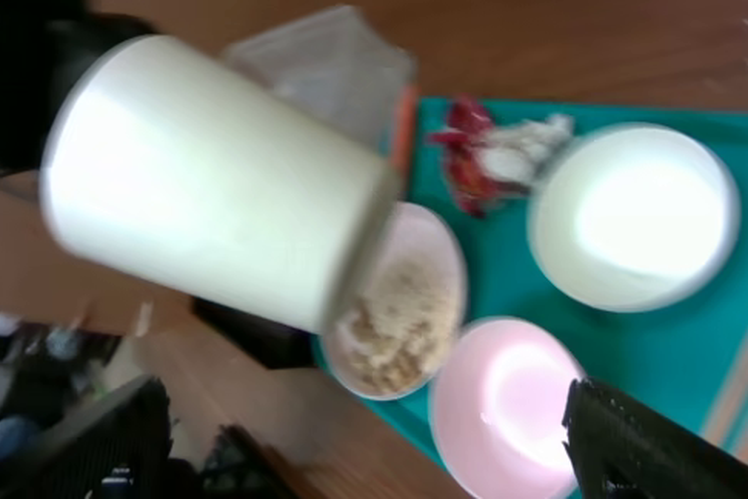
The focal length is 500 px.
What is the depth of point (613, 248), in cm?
34.9
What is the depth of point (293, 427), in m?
0.552
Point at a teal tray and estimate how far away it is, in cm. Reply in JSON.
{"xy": [661, 351], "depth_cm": 31.6}
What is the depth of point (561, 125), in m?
0.395
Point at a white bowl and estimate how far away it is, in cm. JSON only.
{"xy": [634, 208], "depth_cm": 34.1}
